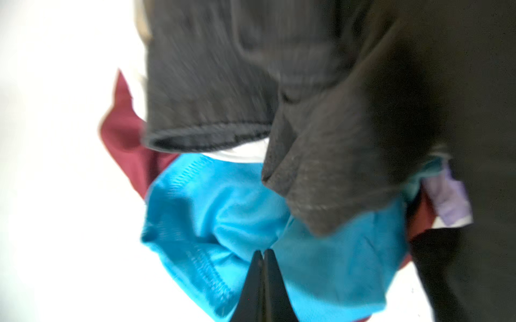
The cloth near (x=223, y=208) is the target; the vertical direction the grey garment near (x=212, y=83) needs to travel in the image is down.
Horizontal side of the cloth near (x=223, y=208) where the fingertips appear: right
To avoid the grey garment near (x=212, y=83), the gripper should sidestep right.
